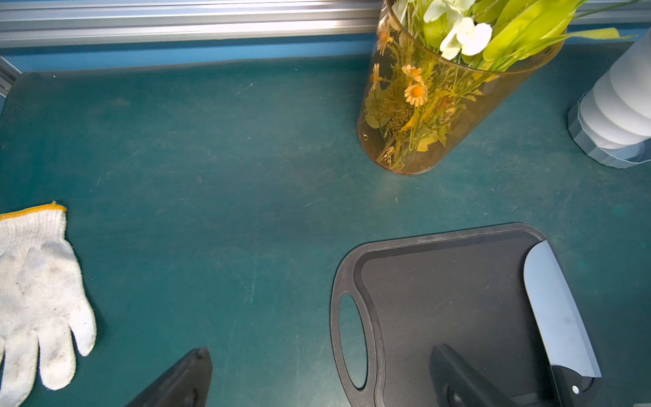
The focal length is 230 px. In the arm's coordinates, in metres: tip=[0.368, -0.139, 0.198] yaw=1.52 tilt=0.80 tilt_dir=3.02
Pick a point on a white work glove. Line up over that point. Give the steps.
White work glove: at (55, 295)
Spot straight below the gripper: (312, 315)
Offset right in the image ~ -0.287 m
Offset up in the image ~ 0.022 m
Image right, in the arm's axes = (cos(yaw), sin(yaw)) = (cos(1.52), sin(1.52)) = (0.051, 0.999)
Image up, in the arm's axes = (-sin(yaw), cos(yaw)) = (-0.999, 0.051)
Move = offset right * image right + offset up * image up = -0.287 * (0.051, 0.999) + 0.022 * (-0.999, 0.051) = (-0.037, -0.286) m
Goal = tip + move = (0.368, -0.139) + (-0.037, -0.286) = (0.331, -0.425) m
Length of the move = sqrt((-0.037)**2 + (-0.286)**2) = 0.288 m
Lined up already (within 0.02 m)? 0.288 >= 0.02, so no
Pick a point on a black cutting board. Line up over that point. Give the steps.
Black cutting board: at (435, 289)
Spot straight below the gripper: (312, 315)
Offset right in the image ~ 0.153 m
Offset up in the image ~ 0.027 m
Image right, in the arm's axes = (cos(yaw), sin(yaw)) = (cos(1.52), sin(1.52)) = (0.051, 0.999)
Image up, in the arm's axes = (-sin(yaw), cos(yaw)) = (-0.999, 0.051)
Move = offset right * image right + offset up * image up = 0.153 * (0.051, 0.999) + 0.027 * (-0.999, 0.051) = (-0.019, 0.154) m
Goal = tip + move = (0.368, -0.139) + (-0.019, 0.154) = (0.349, 0.015) m
Length of the move = sqrt((-0.019)**2 + 0.154**2) = 0.155 m
Lined up already (within 0.02 m)? 0.155 >= 0.02, so no
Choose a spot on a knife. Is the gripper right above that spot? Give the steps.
Knife: at (564, 334)
Spot straight below the gripper: (312, 315)
Offset right in the image ~ 0.303 m
Offset up in the image ~ -0.023 m
Image right, in the arm's axes = (cos(yaw), sin(yaw)) = (cos(1.52), sin(1.52)) = (0.051, 0.999)
Image up, in the arm's axes = (-sin(yaw), cos(yaw)) = (-0.999, 0.051)
Move = offset right * image right + offset up * image up = 0.303 * (0.051, 0.999) + (-0.023) * (-0.999, 0.051) = (0.038, 0.302) m
Goal = tip + move = (0.368, -0.139) + (0.038, 0.302) = (0.406, 0.163) m
Length of the move = sqrt(0.038**2 + 0.302**2) = 0.304 m
Lined up (within 0.02 m)? 0.304 >= 0.02, so no
